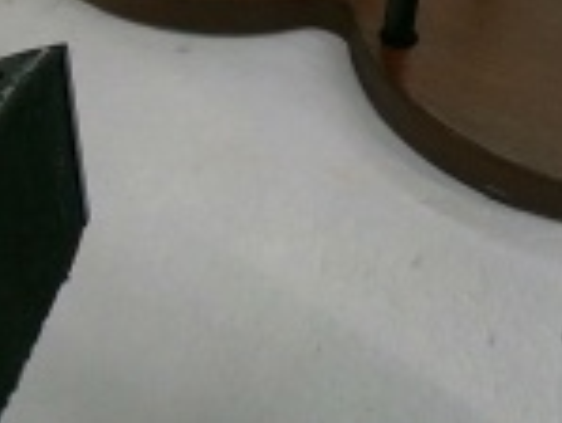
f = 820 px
[request] I'd like to know which is nearer the camera: the surface at (529, 20) or the surface at (273, 277).
[reply] surface at (273, 277)
[request] I'd like to know which is nearer the camera: the surface at (341, 111) or the surface at (103, 243).
[reply] surface at (103, 243)
[request] I'd like to know which is nearer the camera: the surface at (397, 152) or the surface at (224, 311).
[reply] surface at (224, 311)
[request] What distance is the surface at (394, 232) from the camera at, in metres?
[reply] 0.156
[request] distance the surface at (529, 20) and the surface at (394, 232)
In metres, please.
[reply] 0.065
